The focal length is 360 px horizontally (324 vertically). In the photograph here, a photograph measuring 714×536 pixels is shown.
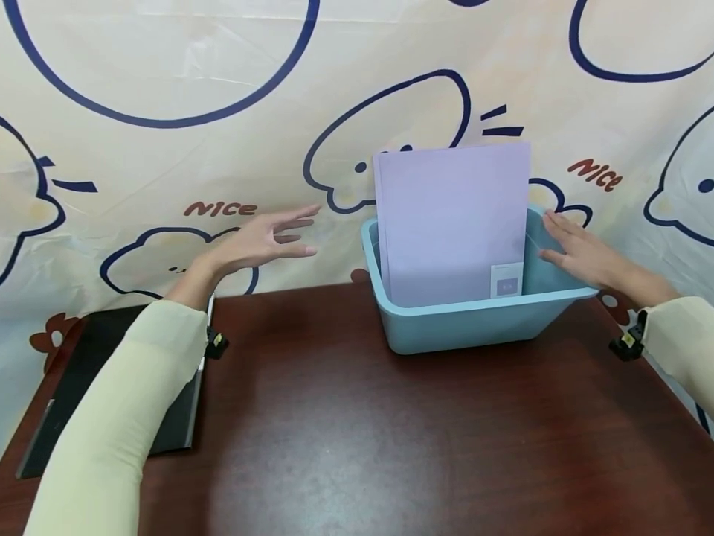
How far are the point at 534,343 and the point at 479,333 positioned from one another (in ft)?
0.425

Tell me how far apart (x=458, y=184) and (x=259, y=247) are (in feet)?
1.140

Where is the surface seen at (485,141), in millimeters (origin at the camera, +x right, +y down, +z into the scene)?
(208, -228, 575)

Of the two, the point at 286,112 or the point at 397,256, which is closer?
the point at 286,112

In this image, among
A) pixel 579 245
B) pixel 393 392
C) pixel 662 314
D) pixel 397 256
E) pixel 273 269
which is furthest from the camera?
pixel 273 269

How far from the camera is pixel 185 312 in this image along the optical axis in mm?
380

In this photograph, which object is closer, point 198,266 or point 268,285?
point 198,266

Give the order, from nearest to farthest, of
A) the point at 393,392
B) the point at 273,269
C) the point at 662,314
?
the point at 662,314 < the point at 393,392 < the point at 273,269

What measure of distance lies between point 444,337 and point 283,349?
0.887 feet

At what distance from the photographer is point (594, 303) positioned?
67.0 cm

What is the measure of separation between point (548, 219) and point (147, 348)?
601 millimetres

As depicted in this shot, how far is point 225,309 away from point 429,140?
0.499m

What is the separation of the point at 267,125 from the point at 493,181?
0.371 m

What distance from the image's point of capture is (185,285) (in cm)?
40.4

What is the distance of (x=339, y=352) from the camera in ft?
1.997

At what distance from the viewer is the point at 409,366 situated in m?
0.590

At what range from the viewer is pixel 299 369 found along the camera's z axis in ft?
1.923

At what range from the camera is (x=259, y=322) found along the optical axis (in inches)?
25.88

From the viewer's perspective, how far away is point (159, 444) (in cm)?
47.7

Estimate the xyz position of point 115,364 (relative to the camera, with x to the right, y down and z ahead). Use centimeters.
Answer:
(-23.1, 10.3, 34.0)

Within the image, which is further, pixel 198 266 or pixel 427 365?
pixel 427 365

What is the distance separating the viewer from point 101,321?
66.1cm

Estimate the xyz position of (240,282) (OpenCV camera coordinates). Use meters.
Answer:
(-0.228, 0.032, 0.697)
